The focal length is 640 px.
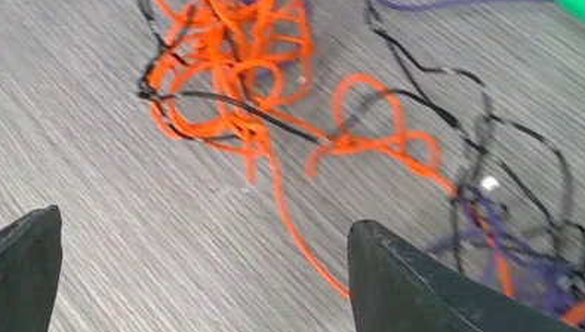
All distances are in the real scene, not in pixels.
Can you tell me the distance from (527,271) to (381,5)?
0.112 metres

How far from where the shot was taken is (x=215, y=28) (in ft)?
0.844

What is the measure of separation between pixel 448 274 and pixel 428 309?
14 millimetres

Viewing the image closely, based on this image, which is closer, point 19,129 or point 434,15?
point 434,15

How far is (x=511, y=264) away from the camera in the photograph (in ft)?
0.767

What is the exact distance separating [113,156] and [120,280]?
55mm

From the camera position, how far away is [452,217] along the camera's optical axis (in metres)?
0.240

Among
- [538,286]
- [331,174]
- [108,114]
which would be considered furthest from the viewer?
[108,114]

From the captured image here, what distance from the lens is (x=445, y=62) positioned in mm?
246

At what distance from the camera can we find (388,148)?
0.814 ft

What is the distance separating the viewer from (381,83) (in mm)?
252

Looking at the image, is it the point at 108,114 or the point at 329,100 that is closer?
the point at 329,100

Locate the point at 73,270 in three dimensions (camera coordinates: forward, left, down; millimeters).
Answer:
(279, 99, 47)

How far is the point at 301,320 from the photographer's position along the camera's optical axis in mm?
251

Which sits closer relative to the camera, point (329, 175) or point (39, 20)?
point (329, 175)

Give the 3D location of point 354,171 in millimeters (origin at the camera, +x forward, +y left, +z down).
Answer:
(251, -23, 2)

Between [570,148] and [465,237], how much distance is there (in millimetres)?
47

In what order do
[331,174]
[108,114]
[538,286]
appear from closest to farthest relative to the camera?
[538,286], [331,174], [108,114]

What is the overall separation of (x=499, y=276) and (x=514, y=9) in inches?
3.78

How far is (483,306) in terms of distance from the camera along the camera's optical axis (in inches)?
3.74

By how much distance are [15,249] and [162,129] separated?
0.165 metres

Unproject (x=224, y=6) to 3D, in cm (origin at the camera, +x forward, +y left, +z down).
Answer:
(26.2, 2.9, -6.6)

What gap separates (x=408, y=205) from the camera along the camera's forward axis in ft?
0.803
